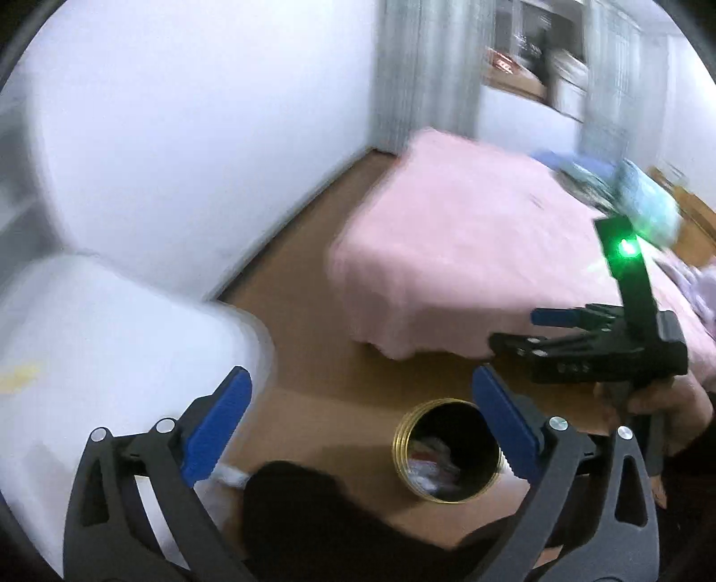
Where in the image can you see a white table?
[90, 340]

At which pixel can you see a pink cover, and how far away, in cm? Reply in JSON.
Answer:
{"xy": [470, 250], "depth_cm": 67.1}

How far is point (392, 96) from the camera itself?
2.201 m

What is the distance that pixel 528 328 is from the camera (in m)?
0.574

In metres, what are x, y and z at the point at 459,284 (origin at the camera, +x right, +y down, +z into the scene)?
(0.221, -0.015, 0.575)

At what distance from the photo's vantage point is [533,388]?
0.796 m

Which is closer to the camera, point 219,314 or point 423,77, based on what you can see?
point 219,314

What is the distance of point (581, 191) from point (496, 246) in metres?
1.400

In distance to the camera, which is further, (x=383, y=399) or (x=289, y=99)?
(x=289, y=99)

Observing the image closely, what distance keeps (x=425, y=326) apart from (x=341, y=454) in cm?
41.3

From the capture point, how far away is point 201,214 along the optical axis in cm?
78.2

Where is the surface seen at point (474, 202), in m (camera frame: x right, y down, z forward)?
(0.430, -0.328, 0.918)

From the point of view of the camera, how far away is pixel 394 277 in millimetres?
608

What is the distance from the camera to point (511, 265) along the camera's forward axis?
0.636 metres

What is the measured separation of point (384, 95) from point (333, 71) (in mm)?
1148

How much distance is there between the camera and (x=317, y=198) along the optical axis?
174.3 cm

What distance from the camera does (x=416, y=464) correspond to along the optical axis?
569mm

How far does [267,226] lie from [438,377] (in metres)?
0.988

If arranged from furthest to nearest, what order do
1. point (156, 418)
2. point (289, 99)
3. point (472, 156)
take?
point (472, 156)
point (289, 99)
point (156, 418)
